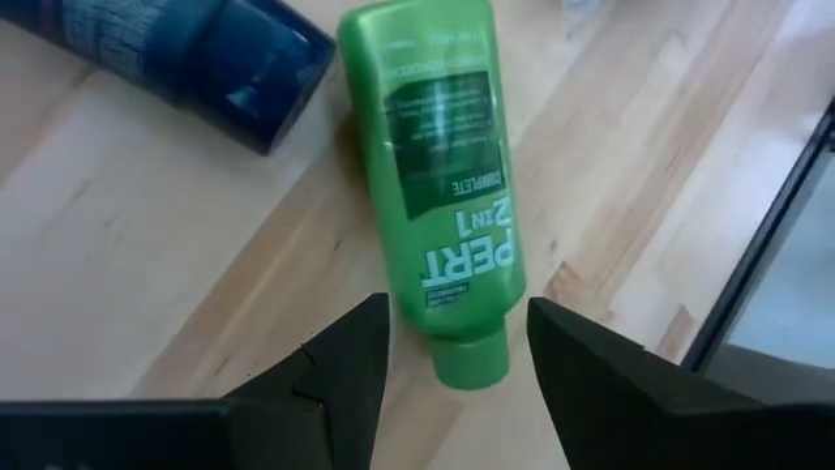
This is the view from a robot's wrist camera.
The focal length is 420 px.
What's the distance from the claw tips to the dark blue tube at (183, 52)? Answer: 8.2 centimeters
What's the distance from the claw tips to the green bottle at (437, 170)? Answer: 3.8 centimeters
